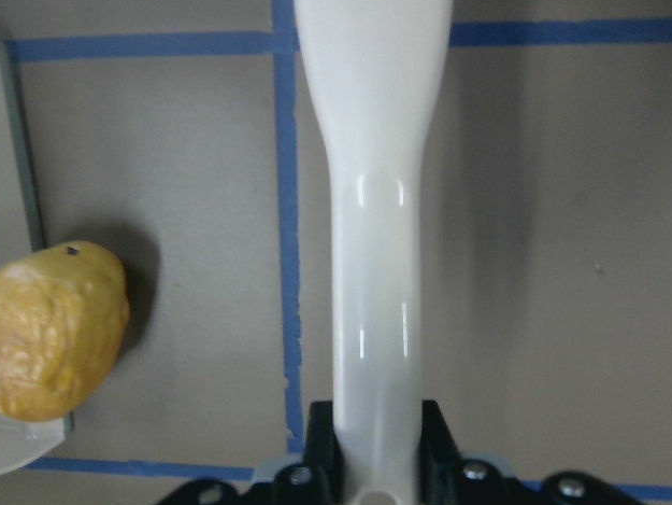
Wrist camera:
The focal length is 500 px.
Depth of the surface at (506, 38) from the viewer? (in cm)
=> 21.8
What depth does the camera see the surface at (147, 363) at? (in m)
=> 0.287
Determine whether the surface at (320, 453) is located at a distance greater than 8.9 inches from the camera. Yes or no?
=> no
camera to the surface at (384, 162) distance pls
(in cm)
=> 12.2
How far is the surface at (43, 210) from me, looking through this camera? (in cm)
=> 26.5
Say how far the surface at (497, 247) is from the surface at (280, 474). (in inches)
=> 6.8
